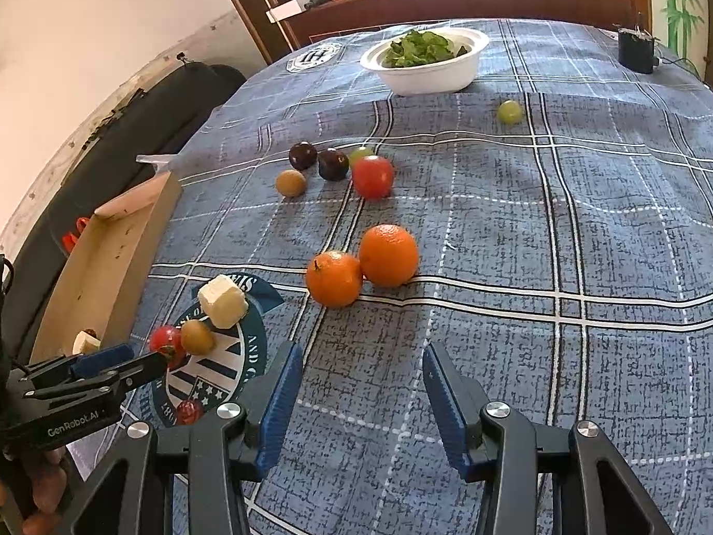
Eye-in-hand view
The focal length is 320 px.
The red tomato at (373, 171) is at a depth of 22.8 centimetres.
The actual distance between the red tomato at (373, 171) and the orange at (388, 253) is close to 8.3 centimetres.
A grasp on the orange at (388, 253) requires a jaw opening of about 3.4 centimetres.
